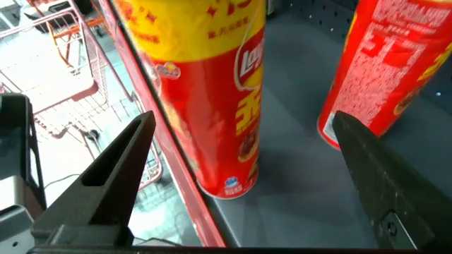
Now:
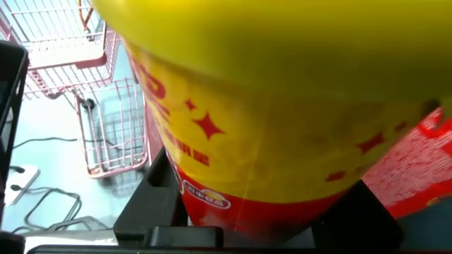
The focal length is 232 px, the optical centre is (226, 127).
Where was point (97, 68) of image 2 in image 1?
[92, 96]
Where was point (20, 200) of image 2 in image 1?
hidden
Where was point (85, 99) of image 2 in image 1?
[89, 131]
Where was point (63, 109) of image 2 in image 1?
[71, 145]
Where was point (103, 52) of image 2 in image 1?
[93, 80]
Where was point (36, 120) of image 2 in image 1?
[49, 163]
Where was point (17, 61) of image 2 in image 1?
[22, 108]
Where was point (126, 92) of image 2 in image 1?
[124, 113]
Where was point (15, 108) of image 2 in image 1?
[34, 149]
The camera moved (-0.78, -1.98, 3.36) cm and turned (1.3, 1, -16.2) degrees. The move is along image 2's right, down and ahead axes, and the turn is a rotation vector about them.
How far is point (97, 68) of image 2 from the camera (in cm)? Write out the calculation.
Match in image 1: (92, 96)
Lens distortion: small
Corrected for the turn = (92, 96) rotated by (-1.3, -1, 16.2) degrees = (101, 64)
Disparity in x = 101 - 97 = 4 px, too small to triangulate
Depth by eye ≈ 69.3 cm
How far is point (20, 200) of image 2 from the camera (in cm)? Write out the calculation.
Match in image 1: hidden, so can't triangulate
Depth by eye ≈ 106.9 cm
